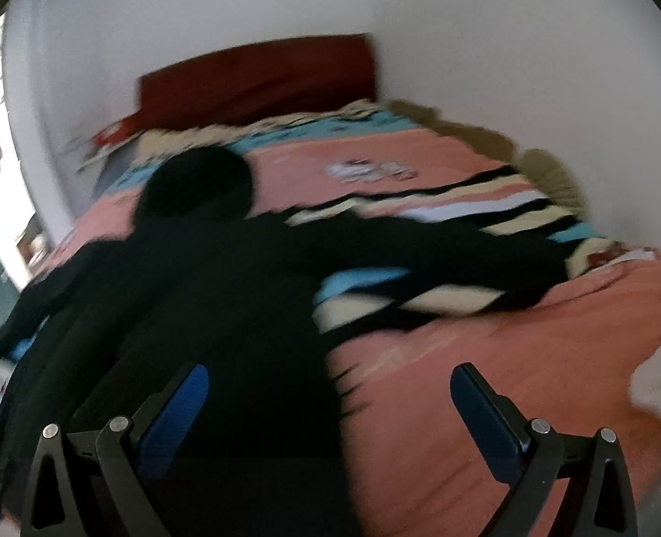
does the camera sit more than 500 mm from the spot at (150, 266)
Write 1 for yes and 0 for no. 0
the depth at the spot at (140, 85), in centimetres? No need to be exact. 117 cm.
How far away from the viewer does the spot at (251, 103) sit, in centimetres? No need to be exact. 139 cm.
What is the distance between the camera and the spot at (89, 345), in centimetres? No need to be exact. 25 cm.
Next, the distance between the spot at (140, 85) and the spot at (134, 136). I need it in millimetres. 334 mm.
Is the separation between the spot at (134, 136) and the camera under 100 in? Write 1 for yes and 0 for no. 1
